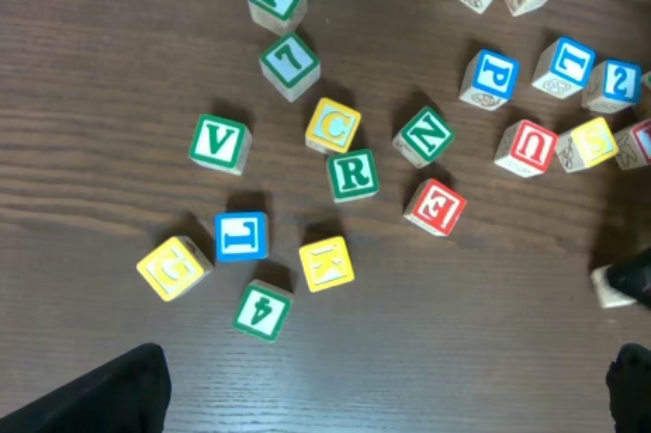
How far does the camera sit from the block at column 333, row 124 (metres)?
about 0.305 m
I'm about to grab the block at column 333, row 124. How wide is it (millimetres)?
about 31 mm
